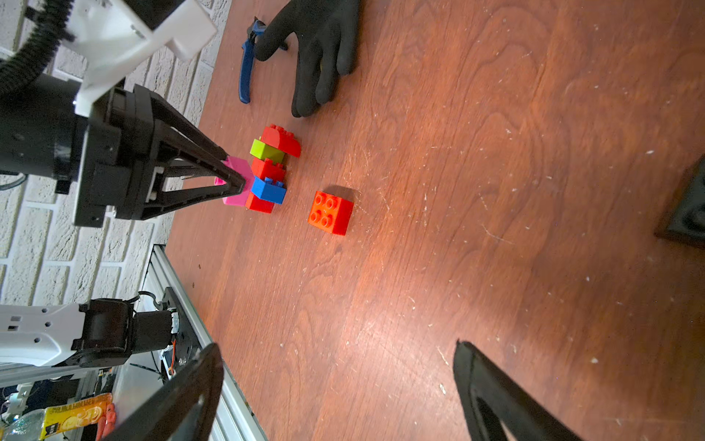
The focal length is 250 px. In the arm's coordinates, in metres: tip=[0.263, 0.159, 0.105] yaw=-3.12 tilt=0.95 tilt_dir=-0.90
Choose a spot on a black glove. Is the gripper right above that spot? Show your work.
Black glove: at (321, 22)
Spot straight below the gripper: (434, 325)
Gap right in the picture ≈ -0.097 m
Gap up in the picture ≈ 0.294 m
Picture right, in the arm's axes = (cos(yaw), sin(yaw)) = (cos(-3.12), sin(-3.12)) = (-1.000, -0.022)
Picture up, in the arm's axes = (-sin(yaw), cos(yaw)) = (0.022, -1.000)
Move = gap right × picture right + gap up × picture up = -0.097 × (-1.000, -0.022) + 0.294 × (0.022, -1.000) = (0.103, -0.292) m
Target = tip + move = (0.263, 0.159) + (0.103, -0.292) = (0.366, -0.133) m
Length of the move = √(0.103² + (-0.292)²) = 0.310 m
Lined up (within 0.02 m)? 0.310 ≥ 0.02, so no
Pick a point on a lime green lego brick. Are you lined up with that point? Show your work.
Lime green lego brick: at (263, 152)
Spot straight below the gripper: (434, 325)
Gap right in the picture ≈ -0.186 m
Gap up in the picture ≈ 0.169 m
Picture right, in the arm's axes = (cos(yaw), sin(yaw)) = (cos(-3.12), sin(-3.12)) = (-1.000, -0.022)
Picture up, in the arm's axes = (-sin(yaw), cos(yaw)) = (0.022, -1.000)
Move = gap right × picture right + gap up × picture up = -0.186 × (-1.000, -0.022) + 0.169 × (0.022, -1.000) = (0.190, -0.165) m
Target = tip + move = (0.263, 0.159) + (0.190, -0.165) = (0.453, -0.006) m
Length of the move = √(0.190² + (-0.165)²) = 0.252 m
Lined up (within 0.02 m)? 0.252 ≥ 0.02, so no
